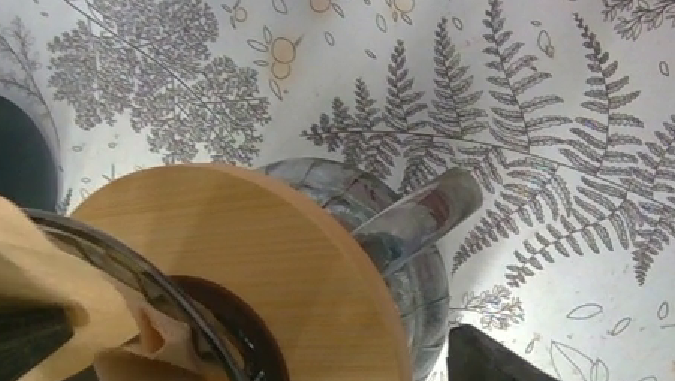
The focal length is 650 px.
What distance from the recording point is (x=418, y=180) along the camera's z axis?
25.7 centimetres

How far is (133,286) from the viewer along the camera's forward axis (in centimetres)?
11.7

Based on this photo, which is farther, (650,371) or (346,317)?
(650,371)

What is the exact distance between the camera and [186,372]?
0.116 metres

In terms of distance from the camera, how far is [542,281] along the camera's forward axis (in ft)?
0.802

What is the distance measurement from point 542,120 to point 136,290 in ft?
0.559

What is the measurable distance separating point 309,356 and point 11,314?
0.070 m

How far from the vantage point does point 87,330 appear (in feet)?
0.480

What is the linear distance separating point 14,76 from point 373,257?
0.242 meters

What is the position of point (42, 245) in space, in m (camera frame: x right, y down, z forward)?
(-0.055, 0.010, 0.119)

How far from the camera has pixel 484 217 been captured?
0.250m

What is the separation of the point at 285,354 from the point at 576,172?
133 mm

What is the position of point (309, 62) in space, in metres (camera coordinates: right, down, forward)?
(-0.012, -0.051, 0.268)

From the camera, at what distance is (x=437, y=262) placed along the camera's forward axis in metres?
0.244

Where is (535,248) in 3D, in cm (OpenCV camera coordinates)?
(7.4, 2.2, 24.4)

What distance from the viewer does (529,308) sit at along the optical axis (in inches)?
9.73

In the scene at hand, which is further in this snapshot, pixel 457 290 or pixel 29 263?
pixel 457 290

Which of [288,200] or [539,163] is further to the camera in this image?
[539,163]

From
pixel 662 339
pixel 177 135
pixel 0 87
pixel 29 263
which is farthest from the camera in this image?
pixel 0 87

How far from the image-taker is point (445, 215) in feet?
0.612

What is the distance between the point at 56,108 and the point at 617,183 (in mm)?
253

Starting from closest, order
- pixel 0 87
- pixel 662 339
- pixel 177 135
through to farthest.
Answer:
pixel 662 339 → pixel 177 135 → pixel 0 87
